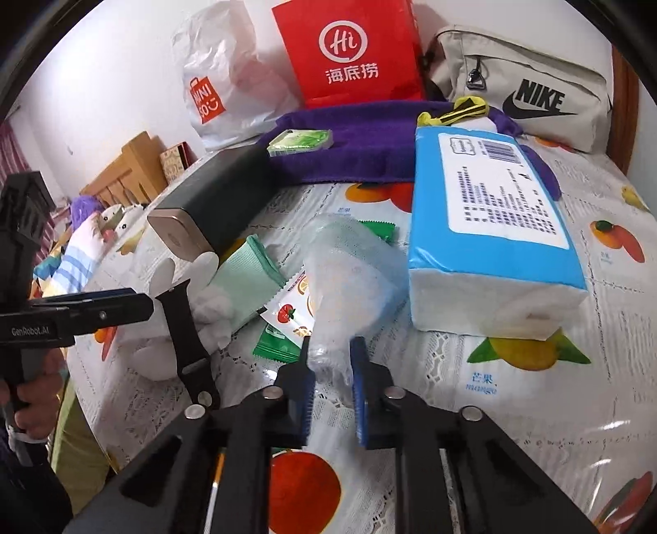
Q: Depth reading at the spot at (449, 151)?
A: 139 mm from the camera.
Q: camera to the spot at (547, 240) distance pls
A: Estimated at 84 mm.
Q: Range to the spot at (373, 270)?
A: About 140 mm.
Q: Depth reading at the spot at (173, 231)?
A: Estimated at 190 mm.
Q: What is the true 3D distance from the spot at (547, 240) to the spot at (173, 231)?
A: Close to 263 mm.
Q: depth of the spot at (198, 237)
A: 188 mm, roughly.
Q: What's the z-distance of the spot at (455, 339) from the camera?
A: The spot at (455, 339) sits about 125 mm away.
